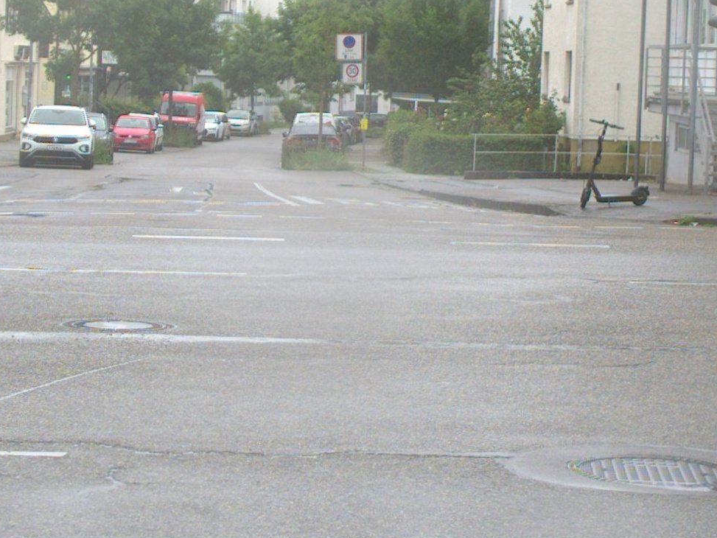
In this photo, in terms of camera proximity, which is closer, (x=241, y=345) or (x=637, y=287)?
(x=241, y=345)

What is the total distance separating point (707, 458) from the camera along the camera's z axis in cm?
1212

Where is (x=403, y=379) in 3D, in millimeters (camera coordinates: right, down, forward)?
(255, 624, 14437)

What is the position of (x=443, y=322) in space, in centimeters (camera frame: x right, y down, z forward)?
(59, 36, 1733)

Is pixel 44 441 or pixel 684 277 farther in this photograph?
pixel 684 277

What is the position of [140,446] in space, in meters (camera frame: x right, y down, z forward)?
(-1.04, 0.84, 11.99)

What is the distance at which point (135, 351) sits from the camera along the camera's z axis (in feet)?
51.1

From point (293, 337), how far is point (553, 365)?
212 cm

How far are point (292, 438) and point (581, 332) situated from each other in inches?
207

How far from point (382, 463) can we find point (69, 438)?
1.60m

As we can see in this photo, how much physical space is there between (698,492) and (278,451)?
2039 millimetres

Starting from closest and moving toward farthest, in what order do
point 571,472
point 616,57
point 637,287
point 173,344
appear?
point 571,472
point 173,344
point 637,287
point 616,57

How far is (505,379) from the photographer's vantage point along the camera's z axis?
48.3ft

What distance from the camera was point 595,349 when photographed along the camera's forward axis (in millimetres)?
16309

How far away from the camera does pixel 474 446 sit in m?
12.3

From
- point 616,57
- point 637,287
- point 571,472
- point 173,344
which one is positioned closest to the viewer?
point 571,472

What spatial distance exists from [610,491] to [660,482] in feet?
1.16

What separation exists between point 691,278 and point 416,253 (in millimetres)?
2853

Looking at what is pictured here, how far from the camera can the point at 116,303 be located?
18.1m

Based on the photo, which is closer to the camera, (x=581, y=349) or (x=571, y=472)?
(x=571, y=472)

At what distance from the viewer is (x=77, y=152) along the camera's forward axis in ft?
202

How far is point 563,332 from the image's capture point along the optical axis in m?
17.1

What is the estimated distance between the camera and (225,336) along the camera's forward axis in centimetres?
1647
